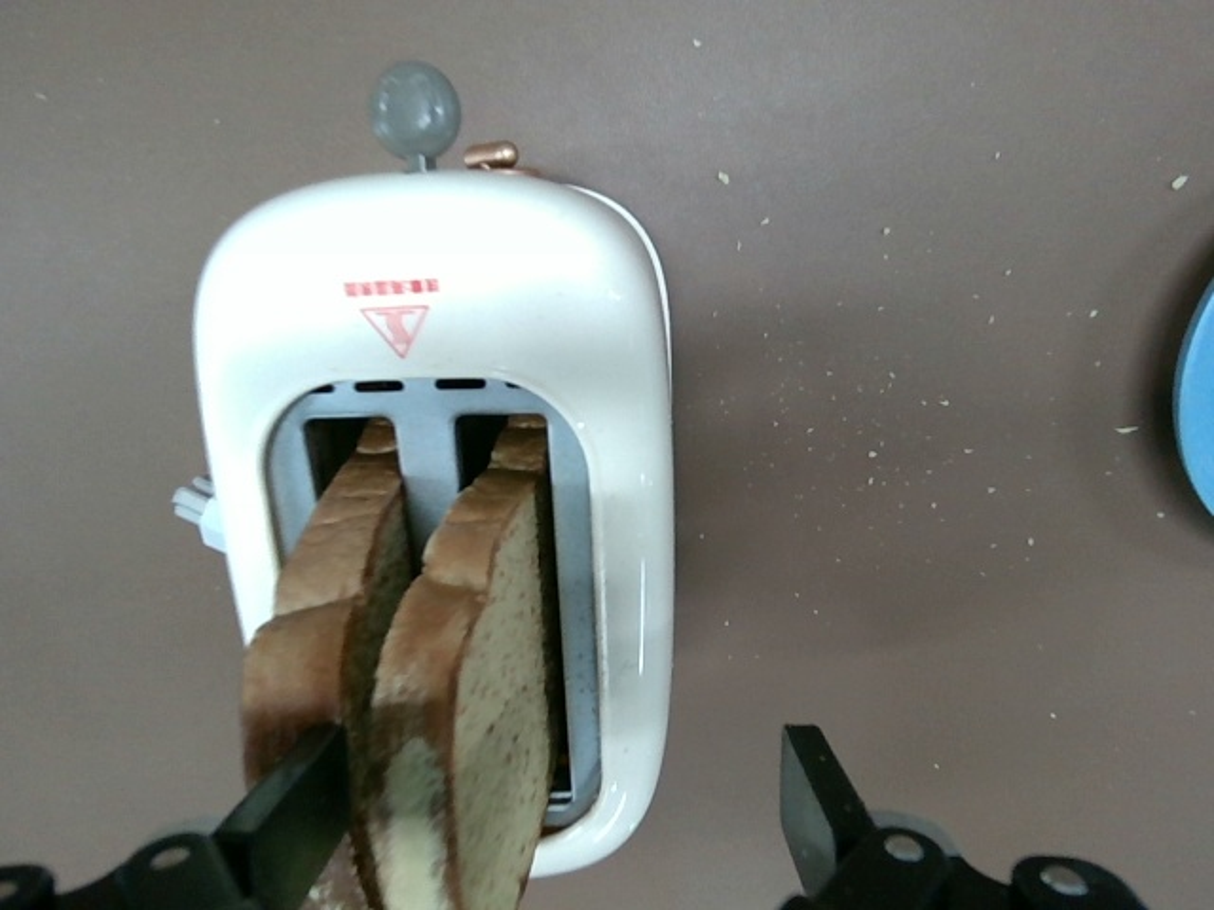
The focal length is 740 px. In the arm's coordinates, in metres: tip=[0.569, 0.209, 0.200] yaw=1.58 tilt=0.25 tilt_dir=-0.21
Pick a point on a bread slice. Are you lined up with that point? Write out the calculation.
Bread slice: pixel (452, 787)
Where the gripper would land: (586, 623)
Gap right in the image ~ -0.020 m
Gap up in the image ~ 0.005 m, after correcting for the viewing angle (in raw pixels, the point is below the landing spot)
Image right, in the arm's axes = (cos(yaw), sin(yaw)) = (cos(1.58), sin(1.58)) = (-0.009, 1.000)
Image up, in the arm's axes = (-sin(yaw), cos(yaw)) = (-1.000, -0.009)
Move = gap right * image right + gap up * image up = -0.020 * (-0.009, 1.000) + 0.005 * (-1.000, -0.009) = (-0.005, -0.020) m
New position = tip + move = (0.569, 0.209) + (-0.005, -0.020) = (0.564, 0.189) m
Length of the move = sqrt((-0.005)**2 + (-0.020)**2) = 0.021 m
Lined up (within 0.02 m)? 0.021 >= 0.02, so no
